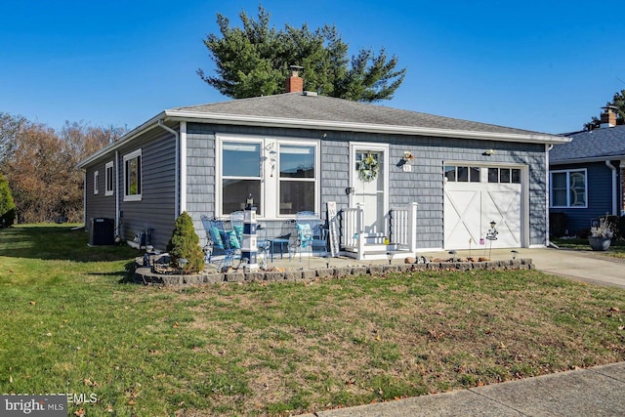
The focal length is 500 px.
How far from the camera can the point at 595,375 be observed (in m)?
4.26

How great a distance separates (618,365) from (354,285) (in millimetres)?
3696

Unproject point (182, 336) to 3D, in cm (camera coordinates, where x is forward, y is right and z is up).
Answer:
(485, -126, -123)

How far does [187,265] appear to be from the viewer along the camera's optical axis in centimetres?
753

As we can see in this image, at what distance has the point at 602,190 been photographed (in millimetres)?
16906

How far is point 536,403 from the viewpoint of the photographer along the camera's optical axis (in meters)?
3.61

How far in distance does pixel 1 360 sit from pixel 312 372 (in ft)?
8.12

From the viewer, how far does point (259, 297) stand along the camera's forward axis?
6.63 metres

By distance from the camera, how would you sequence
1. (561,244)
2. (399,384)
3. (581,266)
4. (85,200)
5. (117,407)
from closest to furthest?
(117,407), (399,384), (581,266), (561,244), (85,200)

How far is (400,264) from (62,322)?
18.1ft

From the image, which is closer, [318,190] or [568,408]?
[568,408]

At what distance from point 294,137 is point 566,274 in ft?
19.1

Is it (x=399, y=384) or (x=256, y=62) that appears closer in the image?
(x=399, y=384)

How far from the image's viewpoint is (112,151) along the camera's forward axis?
53.2 feet

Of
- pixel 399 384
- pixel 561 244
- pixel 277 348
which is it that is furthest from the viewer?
pixel 561 244

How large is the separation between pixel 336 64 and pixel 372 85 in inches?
95.4

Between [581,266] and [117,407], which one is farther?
[581,266]

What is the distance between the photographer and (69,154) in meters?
29.7

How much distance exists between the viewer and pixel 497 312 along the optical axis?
6156 mm

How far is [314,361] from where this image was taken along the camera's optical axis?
4.34 metres

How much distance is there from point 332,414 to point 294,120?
7575 mm

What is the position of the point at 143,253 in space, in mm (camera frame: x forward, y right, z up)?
(11695, -3941, -1045)

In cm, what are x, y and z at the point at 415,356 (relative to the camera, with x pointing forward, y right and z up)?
(453, 93, -134)
